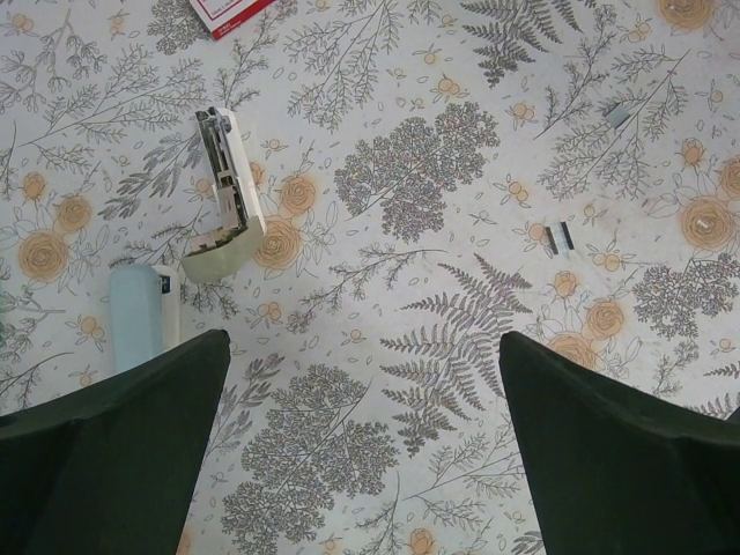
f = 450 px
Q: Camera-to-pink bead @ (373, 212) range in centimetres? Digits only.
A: no pink bead visible
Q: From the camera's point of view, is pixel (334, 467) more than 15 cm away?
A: yes
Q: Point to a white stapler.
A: (226, 195)
